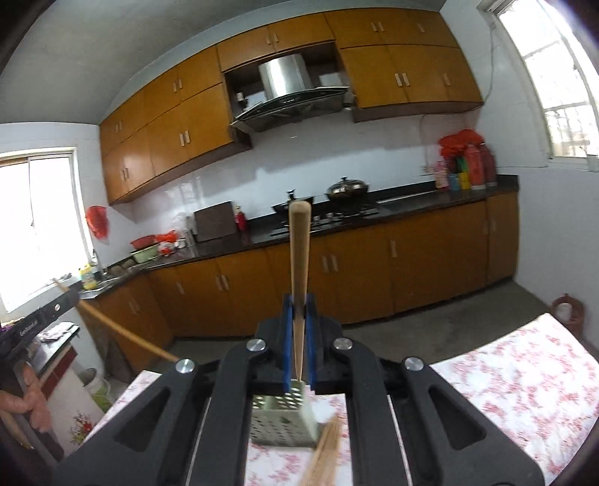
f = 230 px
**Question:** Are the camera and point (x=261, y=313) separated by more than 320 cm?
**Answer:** no

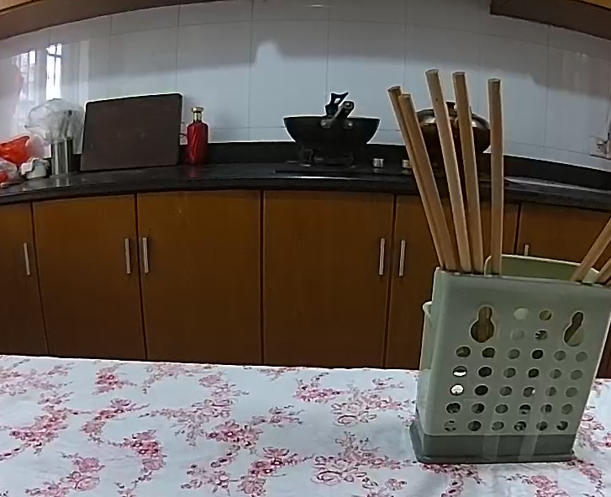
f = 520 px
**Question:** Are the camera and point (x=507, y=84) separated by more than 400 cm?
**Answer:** no

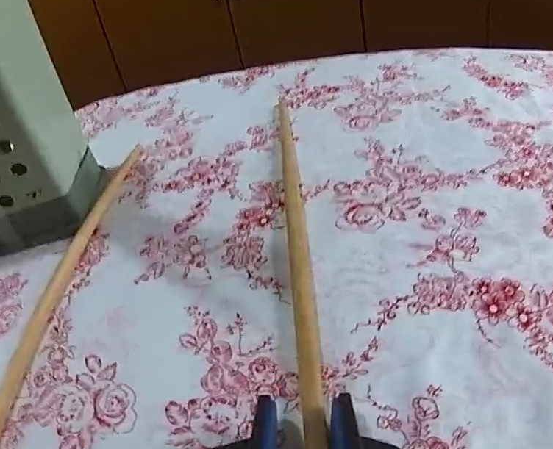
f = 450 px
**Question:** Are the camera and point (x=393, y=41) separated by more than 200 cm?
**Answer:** no

